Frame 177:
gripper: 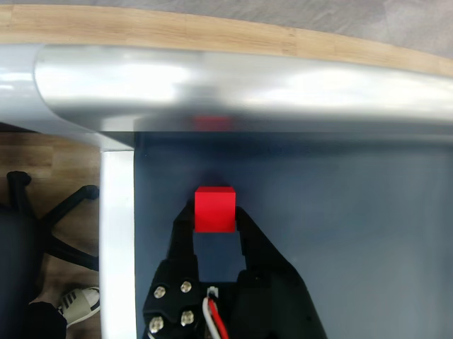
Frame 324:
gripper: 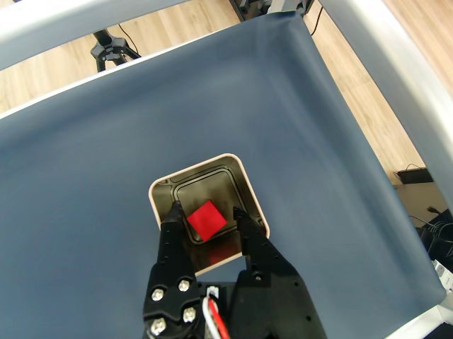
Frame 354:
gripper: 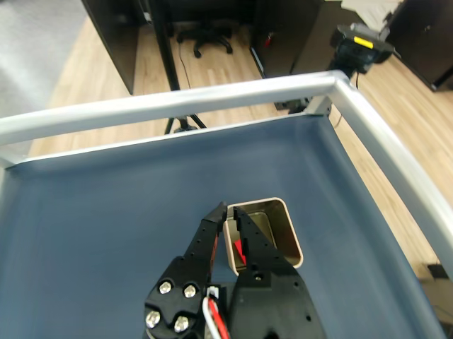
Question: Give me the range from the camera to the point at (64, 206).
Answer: Roughly 31.0 cm

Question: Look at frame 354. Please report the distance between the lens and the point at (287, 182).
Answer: Roughly 34.7 cm

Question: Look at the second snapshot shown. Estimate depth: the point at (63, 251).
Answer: Roughly 21.3 cm

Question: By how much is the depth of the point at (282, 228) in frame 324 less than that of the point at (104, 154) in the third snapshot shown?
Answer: 11.7 cm

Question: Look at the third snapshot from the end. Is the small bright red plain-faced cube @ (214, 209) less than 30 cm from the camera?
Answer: Yes

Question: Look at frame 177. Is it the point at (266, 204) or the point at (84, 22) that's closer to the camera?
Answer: The point at (266, 204)

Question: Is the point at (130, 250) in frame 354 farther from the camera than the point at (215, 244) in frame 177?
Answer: Yes

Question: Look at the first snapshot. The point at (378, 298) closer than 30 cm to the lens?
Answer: Yes

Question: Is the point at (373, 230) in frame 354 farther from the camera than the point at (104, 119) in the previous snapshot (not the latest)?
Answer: Yes

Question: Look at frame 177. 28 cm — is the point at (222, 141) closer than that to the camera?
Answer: Yes

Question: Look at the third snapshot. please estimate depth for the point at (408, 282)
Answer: Roughly 25.7 cm

